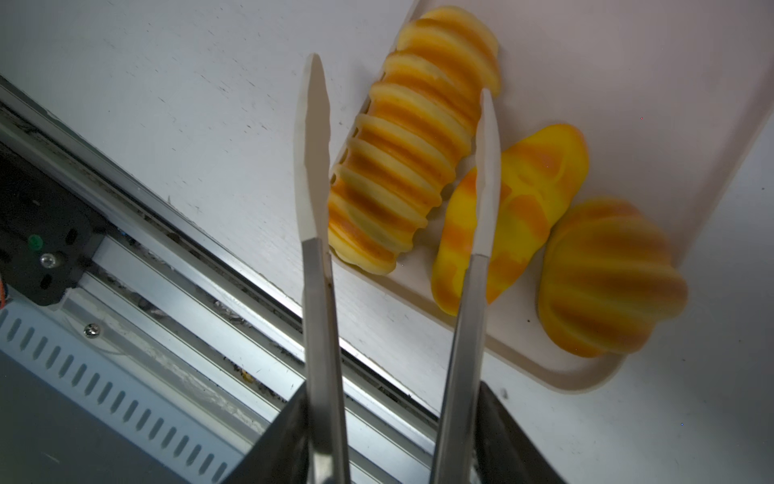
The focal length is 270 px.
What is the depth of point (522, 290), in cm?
18.7
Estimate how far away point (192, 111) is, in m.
0.186
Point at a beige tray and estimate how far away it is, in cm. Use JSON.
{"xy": [657, 73], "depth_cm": 17.7}
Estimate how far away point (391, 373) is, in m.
0.195
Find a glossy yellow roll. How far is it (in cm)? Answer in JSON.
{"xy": [406, 148], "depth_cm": 14.3}
